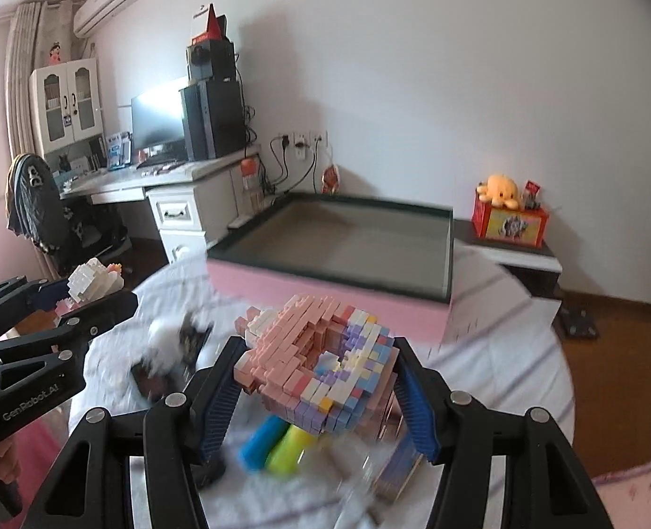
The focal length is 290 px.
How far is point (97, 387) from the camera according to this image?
0.691 ft

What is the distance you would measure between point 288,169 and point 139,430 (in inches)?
58.54

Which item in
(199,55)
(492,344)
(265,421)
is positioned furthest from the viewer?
(199,55)

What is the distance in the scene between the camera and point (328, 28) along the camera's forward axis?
1.021 meters

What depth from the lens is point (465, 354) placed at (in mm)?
247

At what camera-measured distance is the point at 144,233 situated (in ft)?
6.820

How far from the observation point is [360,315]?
0.109m

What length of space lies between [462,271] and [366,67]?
3.764 ft

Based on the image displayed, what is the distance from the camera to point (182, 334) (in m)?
0.236

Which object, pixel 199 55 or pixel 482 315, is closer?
pixel 482 315

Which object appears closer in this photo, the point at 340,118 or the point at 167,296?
the point at 167,296

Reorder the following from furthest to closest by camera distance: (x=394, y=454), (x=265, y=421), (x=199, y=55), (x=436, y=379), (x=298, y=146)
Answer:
(x=298, y=146)
(x=199, y=55)
(x=265, y=421)
(x=394, y=454)
(x=436, y=379)

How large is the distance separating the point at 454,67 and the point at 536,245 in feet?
2.839

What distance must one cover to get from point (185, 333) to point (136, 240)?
8.051 feet

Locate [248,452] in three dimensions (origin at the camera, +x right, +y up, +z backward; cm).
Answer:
(-5.1, -12.8, -16.3)

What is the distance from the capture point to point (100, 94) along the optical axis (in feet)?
4.914

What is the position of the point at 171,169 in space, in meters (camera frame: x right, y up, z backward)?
(-0.686, 0.432, -1.123)

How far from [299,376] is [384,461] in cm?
14.0

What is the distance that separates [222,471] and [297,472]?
5.4cm

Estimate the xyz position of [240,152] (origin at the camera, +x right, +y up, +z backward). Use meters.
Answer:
(-0.409, 0.547, -1.294)

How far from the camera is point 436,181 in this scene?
4.155ft

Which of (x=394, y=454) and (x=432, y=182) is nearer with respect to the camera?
(x=394, y=454)

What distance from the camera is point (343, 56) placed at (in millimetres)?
1081
